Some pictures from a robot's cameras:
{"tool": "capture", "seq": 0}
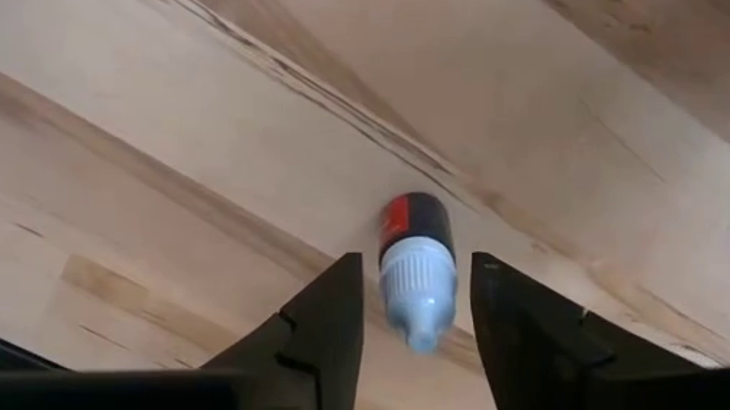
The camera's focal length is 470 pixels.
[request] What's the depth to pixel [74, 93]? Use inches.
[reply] Looks like 4.8 inches.
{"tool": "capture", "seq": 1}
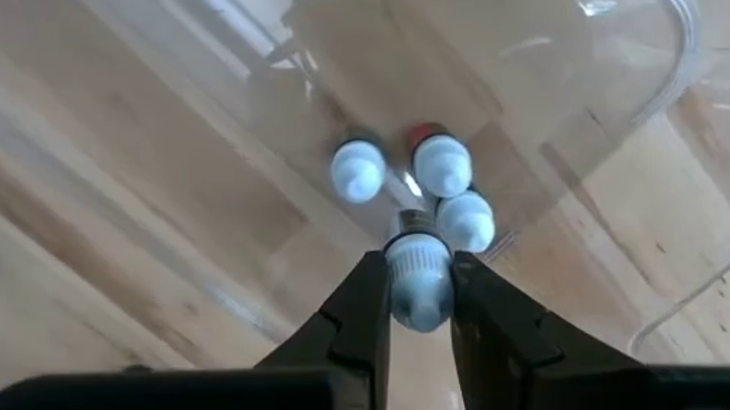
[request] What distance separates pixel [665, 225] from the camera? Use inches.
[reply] I'd estimate 7.7 inches.
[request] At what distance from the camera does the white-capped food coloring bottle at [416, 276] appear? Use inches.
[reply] It's roughly 3.9 inches from the lens.
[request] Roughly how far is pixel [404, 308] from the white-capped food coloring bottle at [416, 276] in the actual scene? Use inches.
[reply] Roughly 0.3 inches.
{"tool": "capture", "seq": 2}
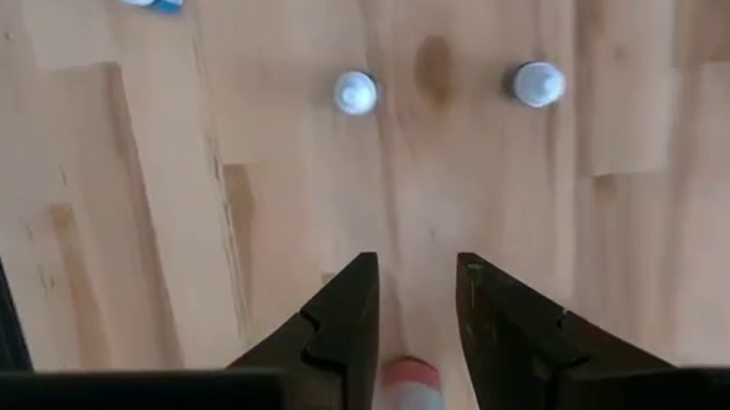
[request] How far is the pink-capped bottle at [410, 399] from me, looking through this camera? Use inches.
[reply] The depth is 9.0 inches.
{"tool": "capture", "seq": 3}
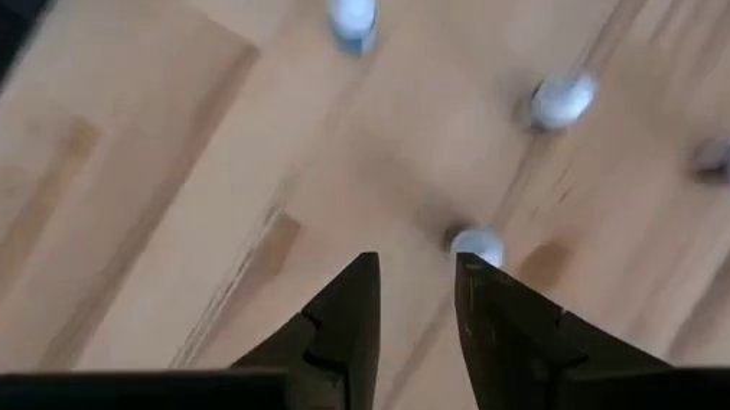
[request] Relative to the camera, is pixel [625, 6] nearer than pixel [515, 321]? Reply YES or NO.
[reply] NO
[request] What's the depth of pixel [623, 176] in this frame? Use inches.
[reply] Maybe 7.9 inches.
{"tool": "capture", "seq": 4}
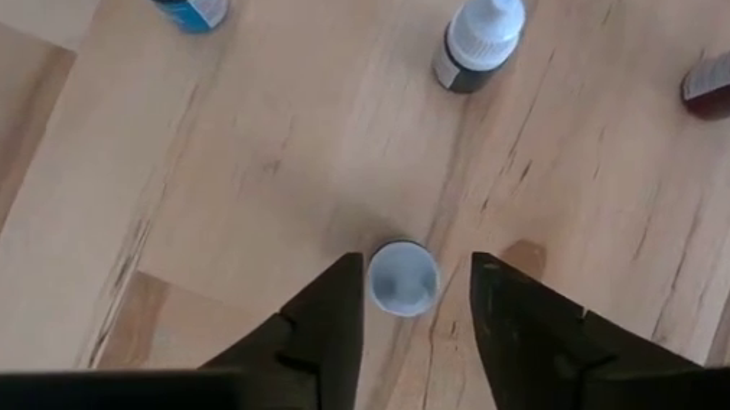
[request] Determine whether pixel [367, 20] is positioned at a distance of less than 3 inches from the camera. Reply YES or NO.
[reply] NO
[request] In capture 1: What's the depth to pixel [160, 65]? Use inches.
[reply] The depth is 6.8 inches.
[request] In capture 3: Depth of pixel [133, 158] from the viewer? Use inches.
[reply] Depth: 8.2 inches.
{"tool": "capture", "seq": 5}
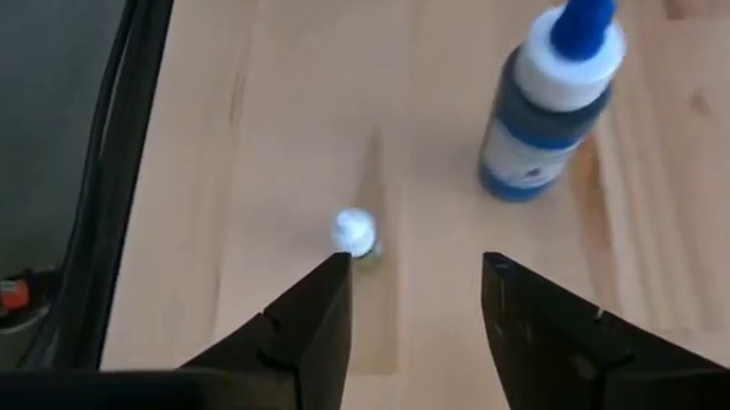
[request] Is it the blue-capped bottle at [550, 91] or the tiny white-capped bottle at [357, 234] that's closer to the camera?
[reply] It's the blue-capped bottle.
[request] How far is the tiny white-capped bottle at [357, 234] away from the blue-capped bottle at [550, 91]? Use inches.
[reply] Just about 3.3 inches.
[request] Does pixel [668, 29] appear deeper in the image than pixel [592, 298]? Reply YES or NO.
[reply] YES
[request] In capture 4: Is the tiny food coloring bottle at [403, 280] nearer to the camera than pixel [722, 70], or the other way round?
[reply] The tiny food coloring bottle at [403, 280] is nearer.
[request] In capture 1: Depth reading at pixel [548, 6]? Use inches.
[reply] It's roughly 6.6 inches from the lens.
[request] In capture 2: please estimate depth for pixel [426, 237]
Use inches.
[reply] Its depth is about 9.5 inches.
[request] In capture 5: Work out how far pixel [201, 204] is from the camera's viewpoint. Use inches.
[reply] Close to 9.2 inches.
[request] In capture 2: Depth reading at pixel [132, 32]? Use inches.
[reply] About 9.0 inches.
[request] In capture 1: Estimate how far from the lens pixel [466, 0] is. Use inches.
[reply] Close to 6.6 inches.
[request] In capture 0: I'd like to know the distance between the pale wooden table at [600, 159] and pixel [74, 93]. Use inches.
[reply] I get 5.5 inches.
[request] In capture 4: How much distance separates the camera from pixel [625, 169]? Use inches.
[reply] Roughly 5.7 inches.
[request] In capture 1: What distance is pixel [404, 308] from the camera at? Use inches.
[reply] Close to 3.8 inches.
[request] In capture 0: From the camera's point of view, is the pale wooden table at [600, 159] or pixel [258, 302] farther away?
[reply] Pixel [258, 302], by depth.
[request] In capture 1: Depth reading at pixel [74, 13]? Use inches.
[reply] About 6.6 inches.
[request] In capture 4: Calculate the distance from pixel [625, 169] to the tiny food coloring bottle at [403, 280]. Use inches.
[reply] About 3.5 inches.
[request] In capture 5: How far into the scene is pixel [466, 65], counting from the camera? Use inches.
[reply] About 9.5 inches from the camera.
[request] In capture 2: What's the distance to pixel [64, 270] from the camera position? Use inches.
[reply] About 10.5 inches.
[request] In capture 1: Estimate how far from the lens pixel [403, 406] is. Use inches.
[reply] Maybe 8.9 inches.
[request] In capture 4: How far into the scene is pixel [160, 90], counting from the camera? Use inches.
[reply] Roughly 5.8 inches from the viewpoint.
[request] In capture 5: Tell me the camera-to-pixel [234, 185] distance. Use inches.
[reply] About 9.2 inches.
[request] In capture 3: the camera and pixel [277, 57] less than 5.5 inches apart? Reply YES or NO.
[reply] NO
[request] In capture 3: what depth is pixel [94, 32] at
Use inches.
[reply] That's 8.2 inches.
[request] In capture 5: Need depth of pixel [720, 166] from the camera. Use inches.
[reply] It's roughly 8.2 inches from the lens.
